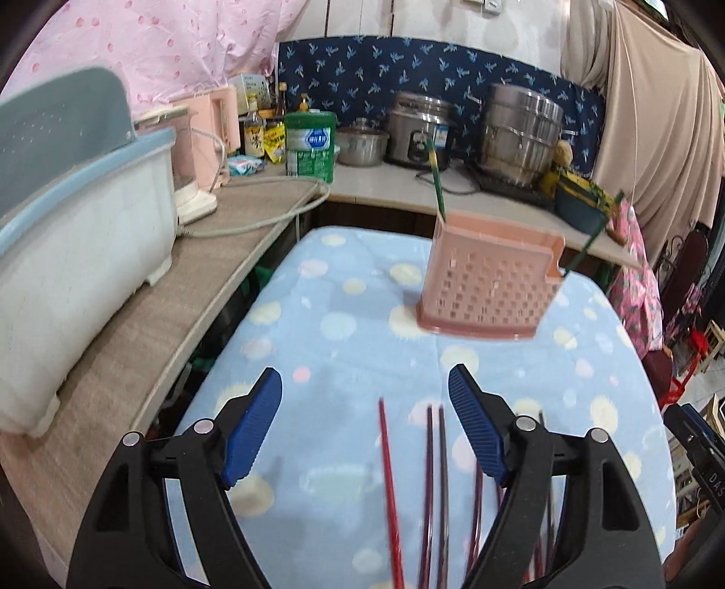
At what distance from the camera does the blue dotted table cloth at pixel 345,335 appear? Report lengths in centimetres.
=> 34.8
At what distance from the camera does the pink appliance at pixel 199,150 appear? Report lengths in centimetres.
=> 46.8
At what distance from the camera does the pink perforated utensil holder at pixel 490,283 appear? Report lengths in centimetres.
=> 30.2
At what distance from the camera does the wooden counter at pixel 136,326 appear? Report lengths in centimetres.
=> 23.9
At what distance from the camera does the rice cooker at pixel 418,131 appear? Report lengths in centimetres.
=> 76.7
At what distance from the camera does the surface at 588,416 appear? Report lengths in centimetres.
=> 24.9
